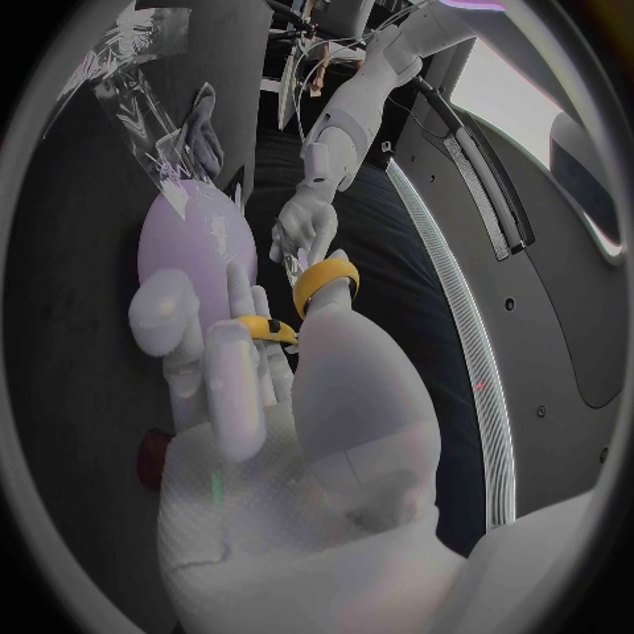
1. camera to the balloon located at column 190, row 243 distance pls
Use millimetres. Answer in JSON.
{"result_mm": 138}
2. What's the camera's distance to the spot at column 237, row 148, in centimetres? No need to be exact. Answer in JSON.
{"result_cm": 41}
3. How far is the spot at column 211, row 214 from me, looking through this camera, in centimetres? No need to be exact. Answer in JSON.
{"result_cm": 15}
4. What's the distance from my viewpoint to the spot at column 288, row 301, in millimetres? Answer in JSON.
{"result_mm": 884}
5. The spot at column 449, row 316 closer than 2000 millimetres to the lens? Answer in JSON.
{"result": true}
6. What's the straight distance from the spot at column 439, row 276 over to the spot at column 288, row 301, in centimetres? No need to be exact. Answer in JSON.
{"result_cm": 142}
